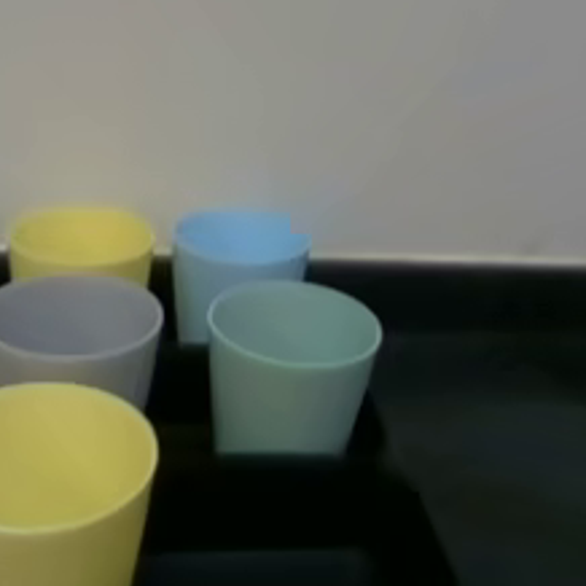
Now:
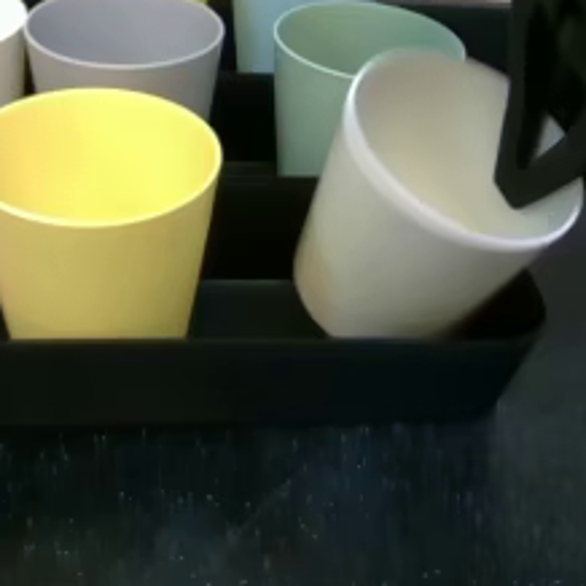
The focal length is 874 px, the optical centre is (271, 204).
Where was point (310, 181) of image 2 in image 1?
[241, 464]
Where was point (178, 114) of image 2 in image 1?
[119, 408]
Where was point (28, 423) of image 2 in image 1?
out of view
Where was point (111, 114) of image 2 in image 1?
[57, 411]
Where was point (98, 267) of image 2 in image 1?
[40, 572]
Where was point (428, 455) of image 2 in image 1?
out of view
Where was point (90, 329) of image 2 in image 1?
out of view
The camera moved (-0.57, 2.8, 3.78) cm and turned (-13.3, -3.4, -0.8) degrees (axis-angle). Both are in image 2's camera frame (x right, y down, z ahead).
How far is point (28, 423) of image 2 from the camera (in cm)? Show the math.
Match in image 1: out of view, so can't triangulate
Depth by eye ≈ 27.6 cm
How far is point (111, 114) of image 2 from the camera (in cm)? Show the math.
Match in image 1: (57, 411)
Lens distortion: small
Without the rotation = (57, 411) rotated by (13.3, 3.4, 0.8) degrees = (115, 201)
Shift in y = 201 - 114 = 87 px
Pixels from centre = 201 - 204 = -3 px
Depth = (focal length × move down - pixels from centre × move ahead) / shift = (874 × 2.8 - (-3) × 3.78) / 87 = (2447.2 - (-11.34)) / 87 = 2458.54 / 87 = 28.3 cm
